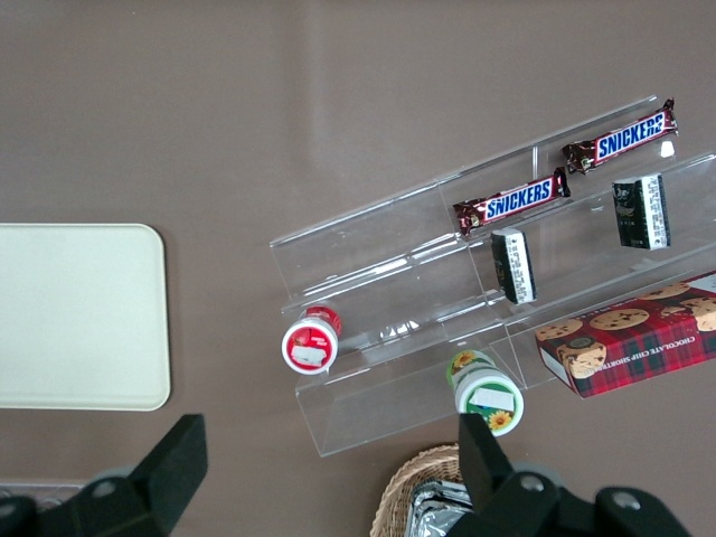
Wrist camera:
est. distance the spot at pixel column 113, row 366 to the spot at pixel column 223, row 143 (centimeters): 34
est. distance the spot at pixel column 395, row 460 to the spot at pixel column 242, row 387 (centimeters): 23
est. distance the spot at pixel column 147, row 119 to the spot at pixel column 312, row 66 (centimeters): 22
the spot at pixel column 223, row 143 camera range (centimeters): 57
